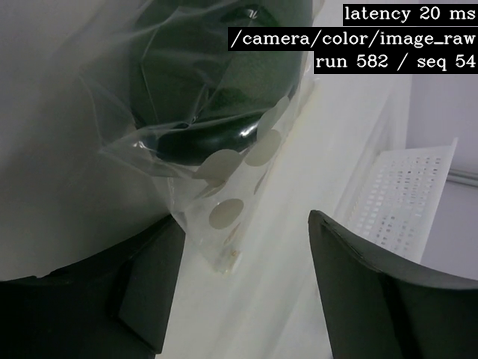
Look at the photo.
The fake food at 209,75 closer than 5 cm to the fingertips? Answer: No
